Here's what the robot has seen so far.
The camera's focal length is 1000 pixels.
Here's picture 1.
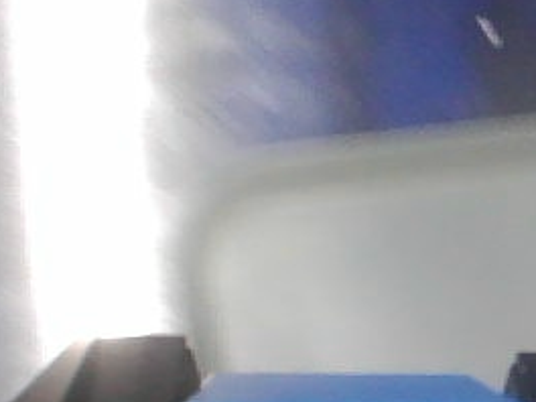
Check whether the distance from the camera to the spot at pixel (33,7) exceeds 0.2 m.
Yes.
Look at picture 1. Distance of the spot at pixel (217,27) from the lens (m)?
0.316
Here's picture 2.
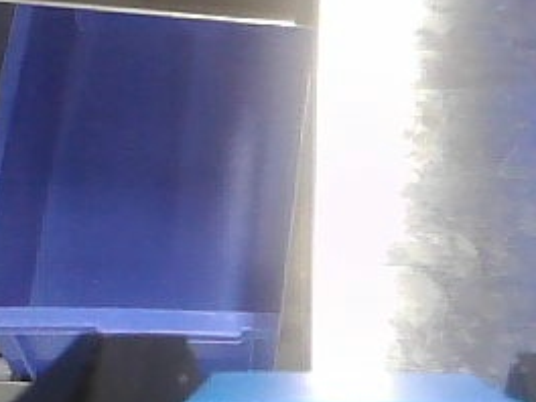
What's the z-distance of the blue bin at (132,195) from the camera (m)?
1.091
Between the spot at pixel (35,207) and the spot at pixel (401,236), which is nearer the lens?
spot at pixel (401,236)
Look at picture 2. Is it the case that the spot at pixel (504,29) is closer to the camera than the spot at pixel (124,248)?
Yes.
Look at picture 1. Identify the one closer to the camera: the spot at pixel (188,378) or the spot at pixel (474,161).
spot at pixel (188,378)
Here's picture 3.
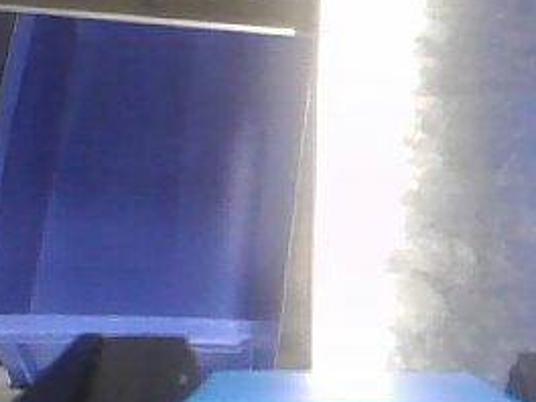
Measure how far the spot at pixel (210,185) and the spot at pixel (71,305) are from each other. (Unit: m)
0.208
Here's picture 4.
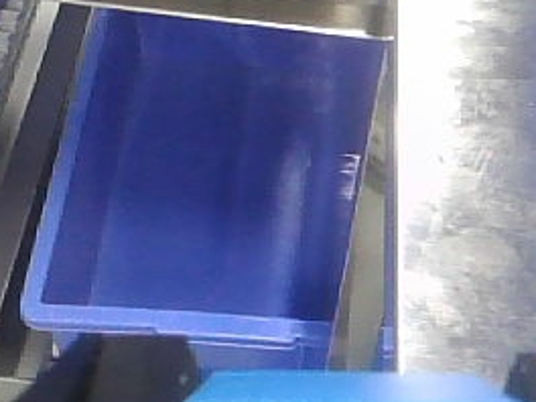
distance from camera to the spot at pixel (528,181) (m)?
0.441
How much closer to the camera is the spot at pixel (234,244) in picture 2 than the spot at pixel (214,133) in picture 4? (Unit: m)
0.172
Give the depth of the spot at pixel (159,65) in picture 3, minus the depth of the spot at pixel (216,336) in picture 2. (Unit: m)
0.404
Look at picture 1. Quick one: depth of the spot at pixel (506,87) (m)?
0.316
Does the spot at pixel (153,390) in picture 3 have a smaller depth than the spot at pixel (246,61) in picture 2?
Yes.
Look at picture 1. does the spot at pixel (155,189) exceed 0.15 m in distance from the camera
Yes.
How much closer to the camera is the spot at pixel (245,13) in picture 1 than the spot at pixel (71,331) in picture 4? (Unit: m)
0.556
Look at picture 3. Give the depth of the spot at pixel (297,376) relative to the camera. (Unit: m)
0.104
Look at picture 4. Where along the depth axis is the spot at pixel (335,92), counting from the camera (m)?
1.285
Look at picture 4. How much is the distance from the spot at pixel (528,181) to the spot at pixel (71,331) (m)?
0.532
